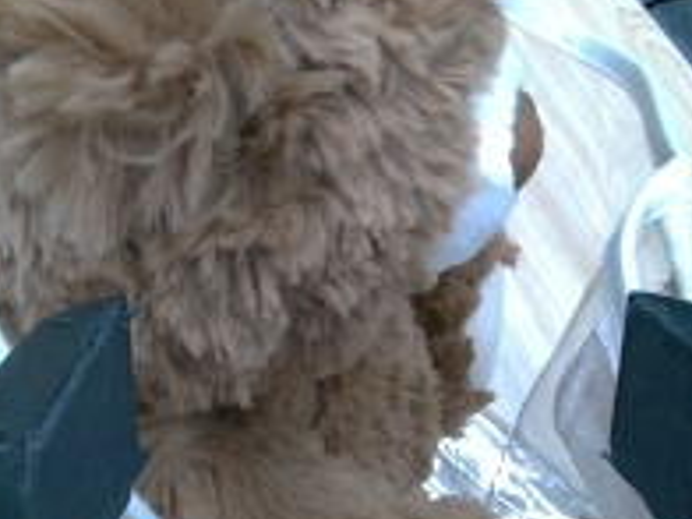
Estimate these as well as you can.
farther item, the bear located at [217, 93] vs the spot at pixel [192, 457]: spot at pixel [192, 457]
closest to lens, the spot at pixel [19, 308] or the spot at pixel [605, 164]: spot at pixel [19, 308]
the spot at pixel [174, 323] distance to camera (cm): 10.8
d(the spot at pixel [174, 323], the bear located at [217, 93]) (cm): 3.2
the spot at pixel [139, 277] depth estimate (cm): 10.7
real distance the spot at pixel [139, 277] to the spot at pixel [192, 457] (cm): 4.1
